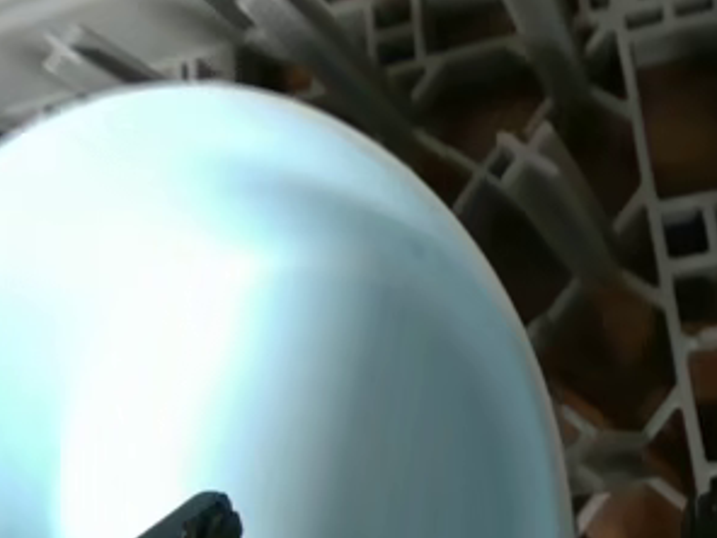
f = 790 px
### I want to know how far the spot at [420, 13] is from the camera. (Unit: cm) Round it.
~24 cm

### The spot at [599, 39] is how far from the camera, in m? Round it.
~0.21 m

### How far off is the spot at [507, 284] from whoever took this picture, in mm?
~224 mm

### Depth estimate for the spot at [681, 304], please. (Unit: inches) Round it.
~8 in

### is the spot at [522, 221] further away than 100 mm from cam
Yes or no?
Yes

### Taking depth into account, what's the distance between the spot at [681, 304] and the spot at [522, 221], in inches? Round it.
~2 in

